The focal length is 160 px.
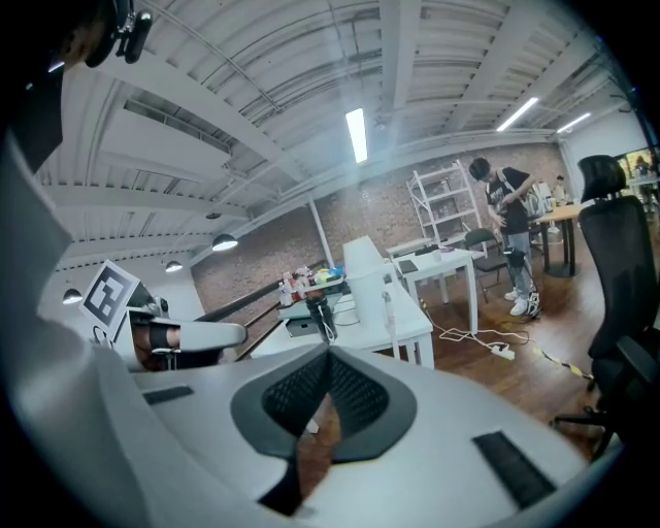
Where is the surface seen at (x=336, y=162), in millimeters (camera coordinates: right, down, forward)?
(153, -2210, 3109)

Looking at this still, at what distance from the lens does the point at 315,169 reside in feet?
10.362

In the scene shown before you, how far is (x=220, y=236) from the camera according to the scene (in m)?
2.594

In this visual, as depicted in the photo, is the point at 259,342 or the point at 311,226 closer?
the point at 259,342

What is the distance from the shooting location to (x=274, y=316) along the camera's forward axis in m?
3.379

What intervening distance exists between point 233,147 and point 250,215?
2.371 meters

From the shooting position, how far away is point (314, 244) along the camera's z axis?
3.621 metres

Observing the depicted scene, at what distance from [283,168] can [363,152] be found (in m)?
1.363

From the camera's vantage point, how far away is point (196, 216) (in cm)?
303.3

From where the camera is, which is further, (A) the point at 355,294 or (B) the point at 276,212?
(B) the point at 276,212

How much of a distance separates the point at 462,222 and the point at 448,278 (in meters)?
1.674

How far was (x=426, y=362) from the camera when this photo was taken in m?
0.487

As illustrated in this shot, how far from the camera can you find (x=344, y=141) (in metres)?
2.466

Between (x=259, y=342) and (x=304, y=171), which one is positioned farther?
(x=304, y=171)

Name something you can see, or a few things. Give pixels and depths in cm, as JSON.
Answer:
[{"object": "broom", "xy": [389, 304], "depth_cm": 46.4}]

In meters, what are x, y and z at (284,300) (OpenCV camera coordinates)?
(-0.449, 0.383, 1.467)

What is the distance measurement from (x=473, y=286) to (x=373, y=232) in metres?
2.474

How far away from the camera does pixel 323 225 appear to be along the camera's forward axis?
3513 millimetres
